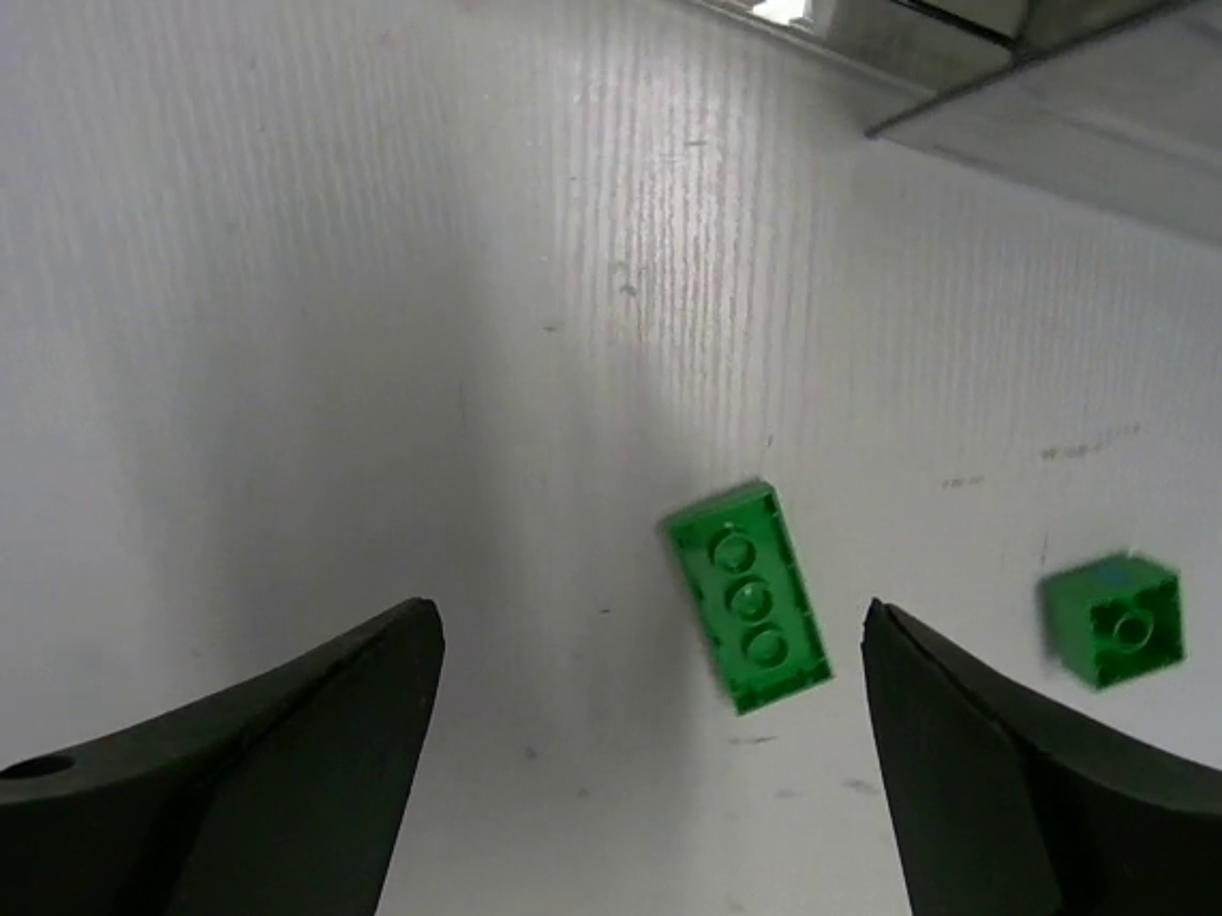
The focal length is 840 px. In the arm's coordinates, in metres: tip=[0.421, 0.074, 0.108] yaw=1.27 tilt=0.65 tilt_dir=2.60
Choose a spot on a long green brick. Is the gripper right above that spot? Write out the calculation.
Long green brick: pixel (747, 596)
Going straight down, the gripper lands at: (603, 502)
Error right in the picture ≈ 0.041 m
Error up in the picture ≈ -0.028 m
Picture right, in the arm's axes = (cos(yaw), sin(yaw)) = (cos(1.27), sin(1.27)) = (0.296, 0.955)
Picture up, in the arm's axes = (-sin(yaw), cos(yaw)) = (-0.955, 0.296)
Move = error right × picture right + error up × picture up = 0.041 × (0.296, 0.955) + (-0.028) × (-0.955, 0.296) = (0.039, 0.031) m
New position = tip + move = (0.421, 0.074) + (0.039, 0.031) = (0.460, 0.105) m
Length of the move = √(0.039² + 0.031²) = 0.050 m
Lined up (within 0.02 m)? 0.050 ≥ 0.02, so no
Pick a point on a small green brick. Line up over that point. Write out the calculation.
Small green brick: pixel (1113, 619)
Going straight down, the gripper lands at: (603, 502)
Error right in the picture ≈ 0.153 m
Error up in the picture ≈ -0.036 m
Picture right, in the arm's axes = (cos(yaw), sin(yaw)) = (cos(1.27), sin(1.27)) = (0.296, 0.955)
Picture up, in the arm's axes = (-sin(yaw), cos(yaw)) = (-0.955, 0.296)
Move = error right × picture right + error up × picture up = 0.153 × (0.296, 0.955) + (-0.036) × (-0.955, 0.296) = (0.080, 0.135) m
New position = tip + move = (0.421, 0.074) + (0.080, 0.135) = (0.501, 0.209) m
Length of the move = √(0.080² + 0.135²) = 0.157 m
Already lined up (within 0.02 m)? 0.157 ≥ 0.02, so no
